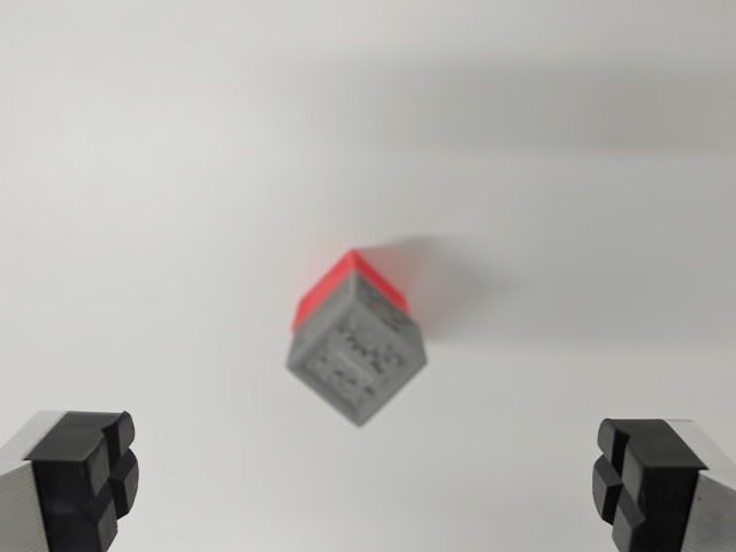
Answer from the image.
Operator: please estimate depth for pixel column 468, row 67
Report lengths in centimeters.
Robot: 36
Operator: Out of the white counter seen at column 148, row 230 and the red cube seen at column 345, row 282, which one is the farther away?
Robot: white counter
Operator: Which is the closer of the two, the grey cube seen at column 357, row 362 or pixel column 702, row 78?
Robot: grey cube seen at column 357, row 362
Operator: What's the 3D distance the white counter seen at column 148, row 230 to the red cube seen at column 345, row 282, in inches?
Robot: 6
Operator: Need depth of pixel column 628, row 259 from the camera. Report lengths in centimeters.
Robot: 40
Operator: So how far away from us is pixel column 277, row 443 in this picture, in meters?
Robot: 0.44
